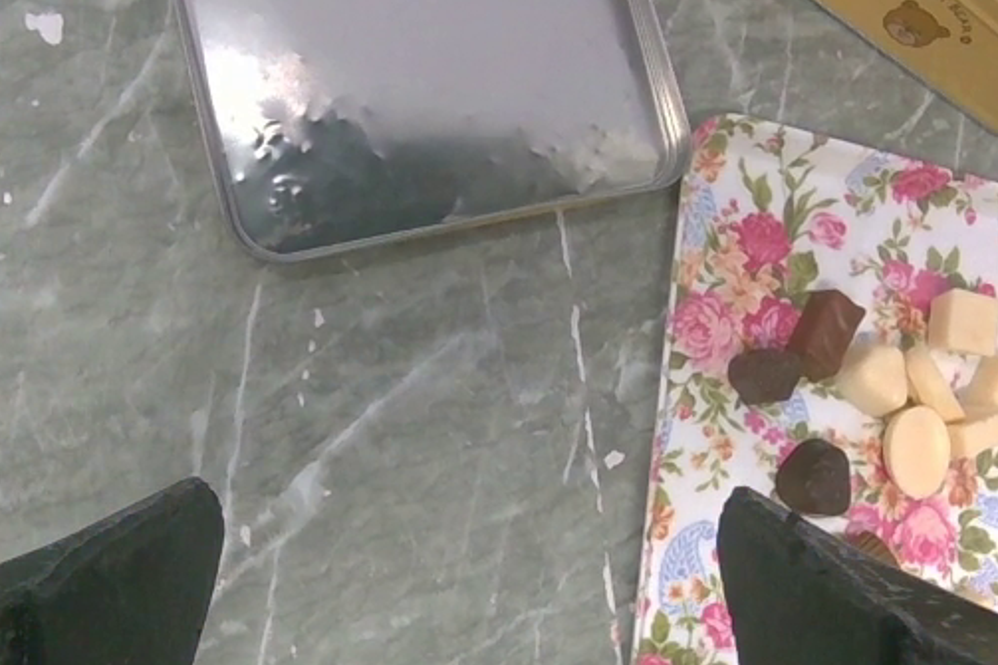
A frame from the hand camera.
On the horizontal axis of the image, the flowered tray at (x=808, y=211) is positioned relative to the gripper on the right.
Vertical direction in the photo, the flowered tray at (x=808, y=211) to the silver lid: up.
In this photo, the way the silver lid must go, left or right, to reach the flowered tray at (x=808, y=211) is right.
